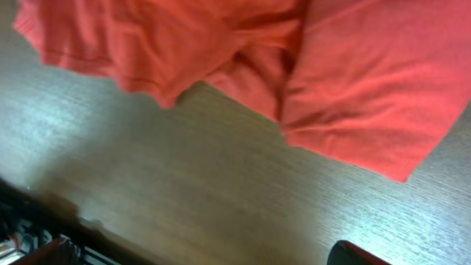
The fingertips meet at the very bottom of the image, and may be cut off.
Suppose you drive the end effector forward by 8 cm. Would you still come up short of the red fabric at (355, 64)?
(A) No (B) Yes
(B) Yes
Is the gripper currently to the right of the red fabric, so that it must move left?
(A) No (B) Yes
(A) No
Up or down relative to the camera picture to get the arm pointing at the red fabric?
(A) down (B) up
(B) up
